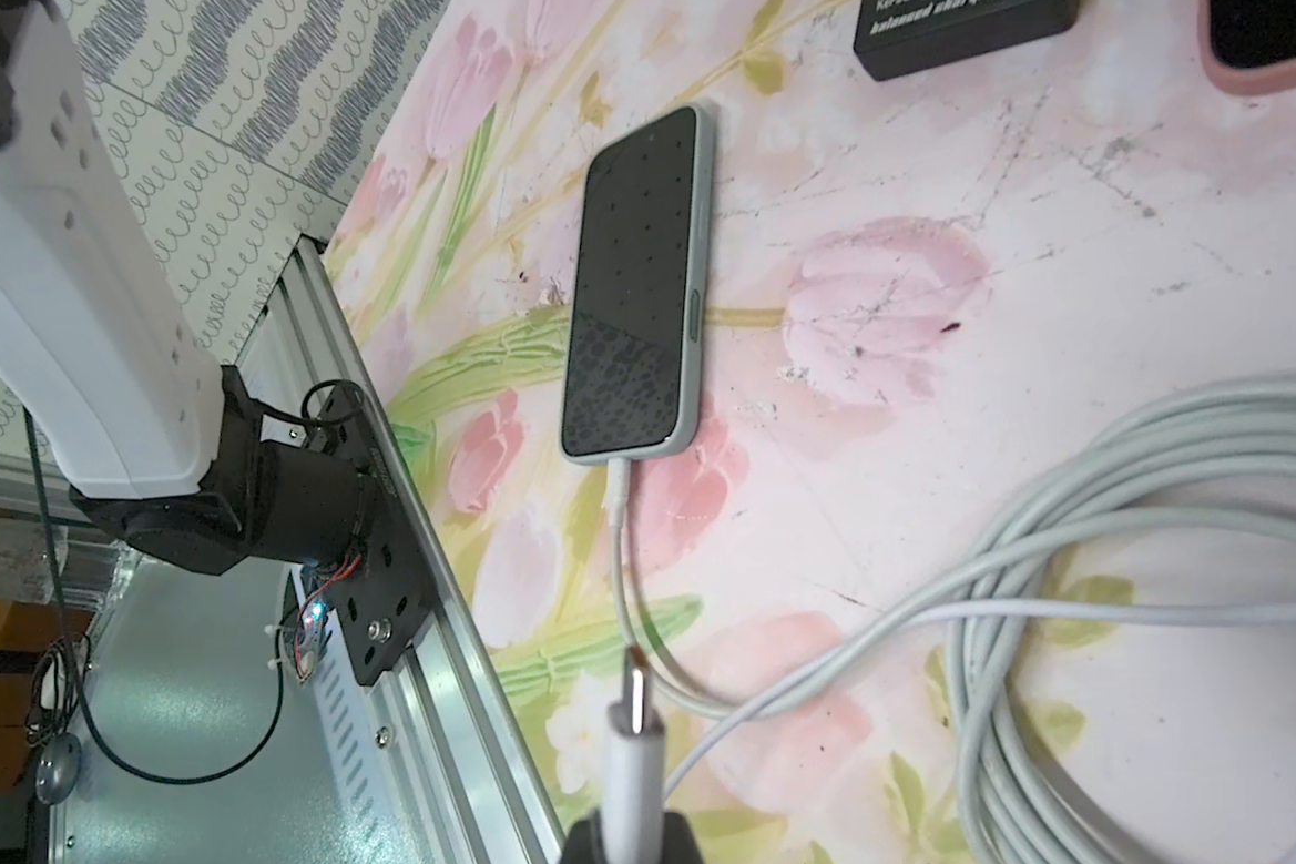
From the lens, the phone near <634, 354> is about 32 centimeters away.
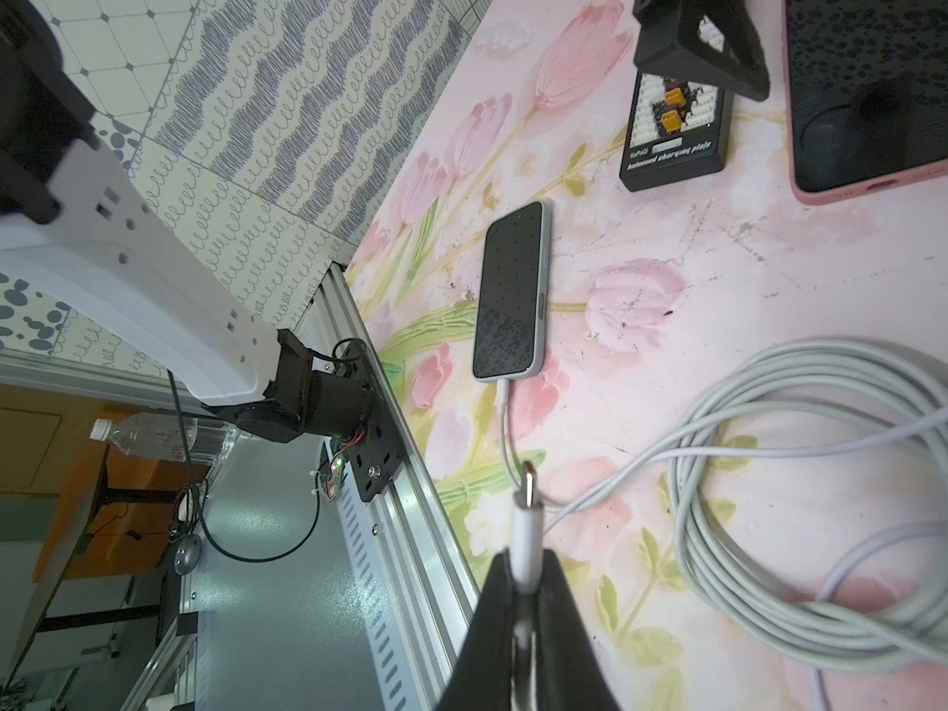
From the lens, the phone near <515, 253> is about 36 centimeters away.
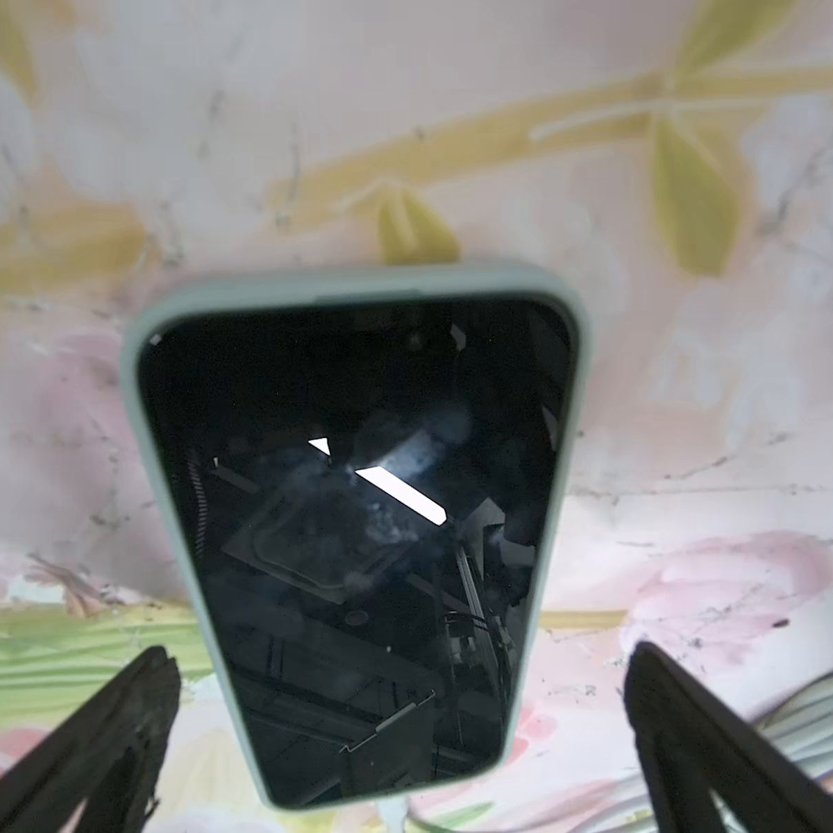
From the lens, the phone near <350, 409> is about 8 centimeters away.
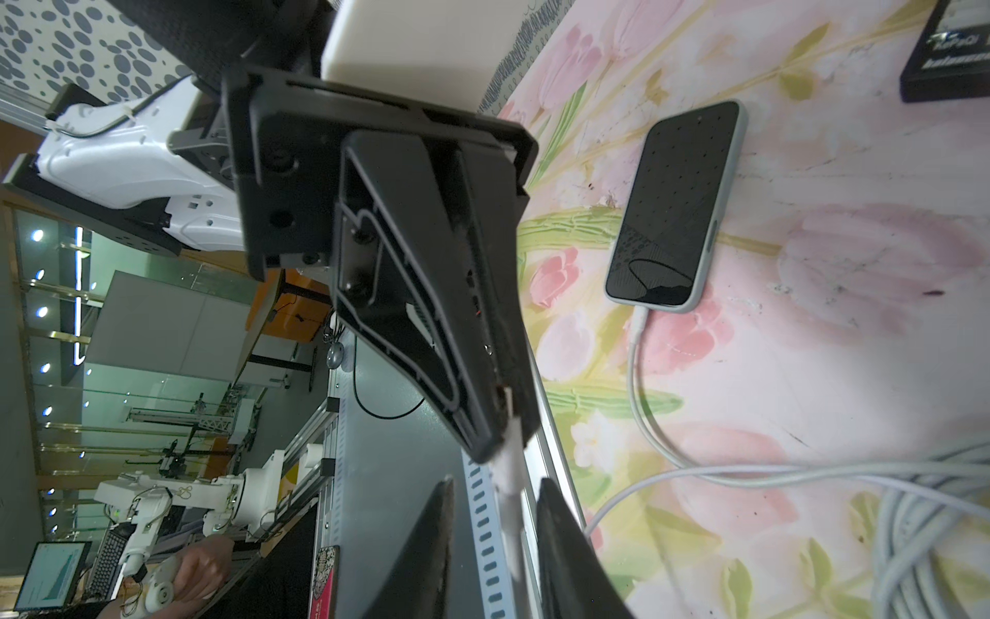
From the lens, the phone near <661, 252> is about 26 centimeters away.
